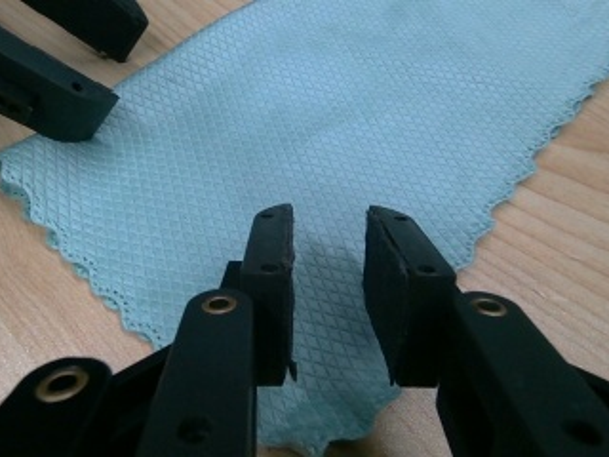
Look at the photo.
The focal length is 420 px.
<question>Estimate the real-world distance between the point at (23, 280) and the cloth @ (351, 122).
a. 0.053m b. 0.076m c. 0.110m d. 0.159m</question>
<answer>c</answer>
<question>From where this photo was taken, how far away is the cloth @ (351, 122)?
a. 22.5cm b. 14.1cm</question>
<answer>b</answer>
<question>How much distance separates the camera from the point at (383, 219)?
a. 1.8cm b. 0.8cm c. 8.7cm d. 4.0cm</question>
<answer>c</answer>
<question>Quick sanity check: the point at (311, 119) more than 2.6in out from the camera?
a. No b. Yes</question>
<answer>b</answer>
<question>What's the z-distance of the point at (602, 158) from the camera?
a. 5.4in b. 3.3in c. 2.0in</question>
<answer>a</answer>
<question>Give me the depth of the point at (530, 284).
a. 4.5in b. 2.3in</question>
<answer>a</answer>
